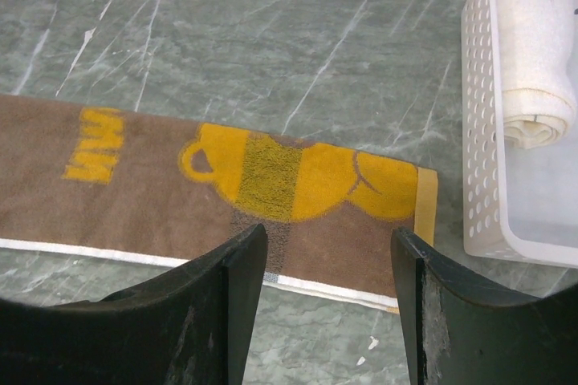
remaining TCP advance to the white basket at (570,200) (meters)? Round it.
0.11 meters

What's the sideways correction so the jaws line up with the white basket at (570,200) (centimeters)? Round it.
right 21 centimeters

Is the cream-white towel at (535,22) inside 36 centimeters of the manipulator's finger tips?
yep

